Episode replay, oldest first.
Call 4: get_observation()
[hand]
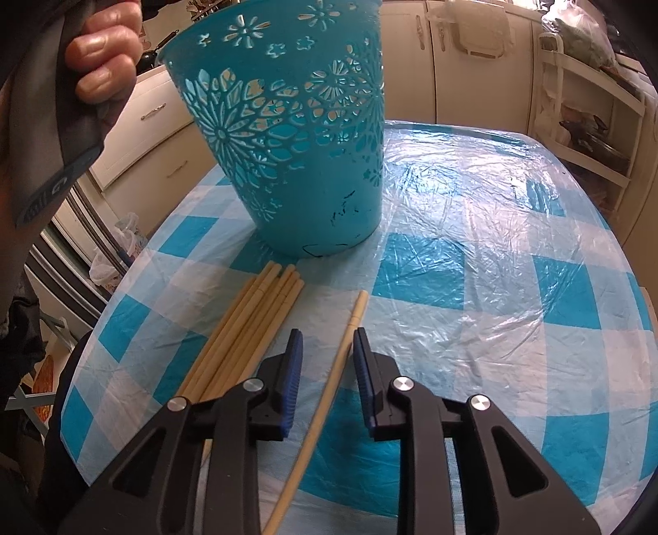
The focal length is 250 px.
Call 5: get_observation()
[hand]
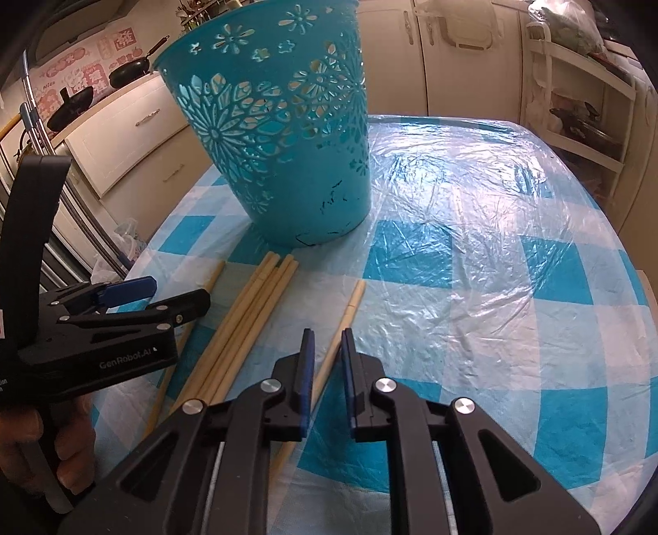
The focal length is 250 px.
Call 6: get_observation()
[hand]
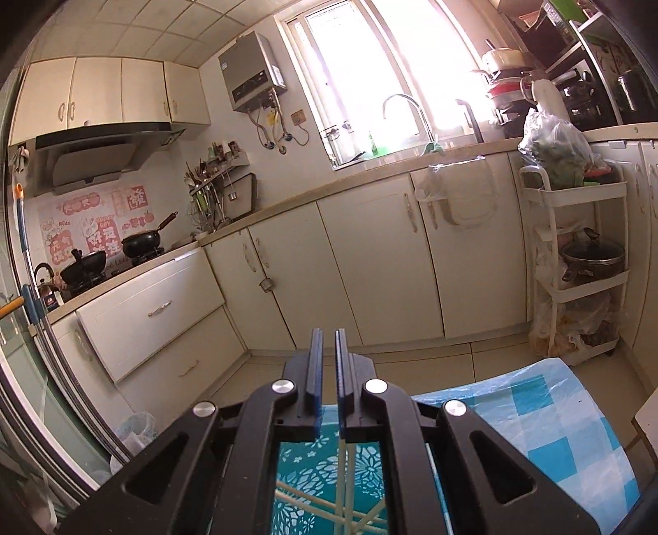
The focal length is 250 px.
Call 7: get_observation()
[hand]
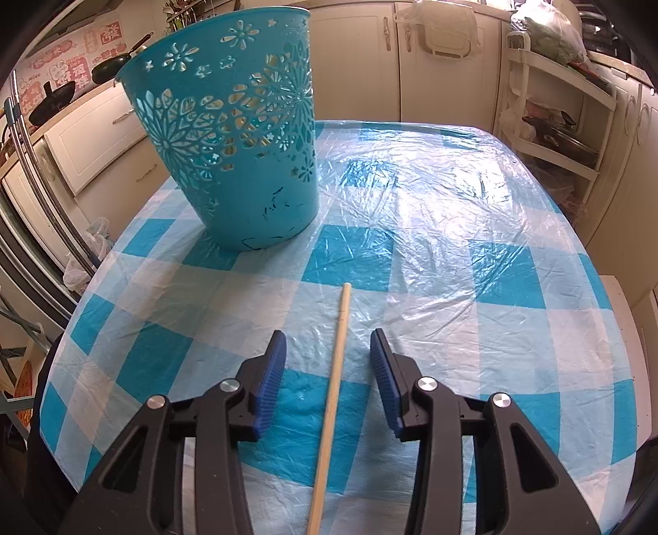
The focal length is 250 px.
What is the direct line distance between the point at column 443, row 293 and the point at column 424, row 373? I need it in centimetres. The Euclidean distance from the point at column 443, row 293 to the point at column 424, row 373 measures 5.1 centimetres.
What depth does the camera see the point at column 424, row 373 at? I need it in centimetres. The range from the camera to the point at column 424, row 373 is 11.1 centimetres.
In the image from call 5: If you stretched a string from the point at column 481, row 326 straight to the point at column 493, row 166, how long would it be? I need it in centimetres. Measured point to point, the point at column 481, row 326 and the point at column 493, row 166 are 18.0 centimetres apart.
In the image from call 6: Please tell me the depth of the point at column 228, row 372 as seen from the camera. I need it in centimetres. The camera is separated from the point at column 228, row 372 by 128.5 centimetres.
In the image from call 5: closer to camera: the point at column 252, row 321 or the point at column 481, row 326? Weighing the point at column 252, row 321 against the point at column 481, row 326 for camera distance, the nearer is the point at column 481, row 326.
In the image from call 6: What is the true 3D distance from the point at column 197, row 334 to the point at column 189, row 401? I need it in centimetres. The actual distance between the point at column 197, row 334 and the point at column 189, row 401 is close to 35.5 centimetres.
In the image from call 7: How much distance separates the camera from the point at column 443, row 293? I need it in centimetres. The distance from the camera to the point at column 443, row 293 is 13.9 centimetres.
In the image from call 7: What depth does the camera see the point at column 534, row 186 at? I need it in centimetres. The camera sees the point at column 534, row 186 at a depth of 19.3 centimetres.
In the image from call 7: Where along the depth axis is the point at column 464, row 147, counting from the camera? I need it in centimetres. The point at column 464, row 147 has a depth from the camera of 25.1 centimetres.
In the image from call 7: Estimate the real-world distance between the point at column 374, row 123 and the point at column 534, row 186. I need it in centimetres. In the real scene, the point at column 374, row 123 and the point at column 534, row 186 are separated by 23.1 centimetres, point to point.
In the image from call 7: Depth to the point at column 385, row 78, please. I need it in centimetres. The depth of the point at column 385, row 78 is 69.3 centimetres.
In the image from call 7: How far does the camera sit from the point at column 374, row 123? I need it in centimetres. From where the picture was taken, the point at column 374, row 123 is about 31.2 centimetres away.
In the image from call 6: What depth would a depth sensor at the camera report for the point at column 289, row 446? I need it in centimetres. From the lens, the point at column 289, row 446 is about 30.0 centimetres away.
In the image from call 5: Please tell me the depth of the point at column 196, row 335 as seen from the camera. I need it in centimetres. Relative to the camera, the point at column 196, row 335 sits at a depth of 15.2 centimetres.
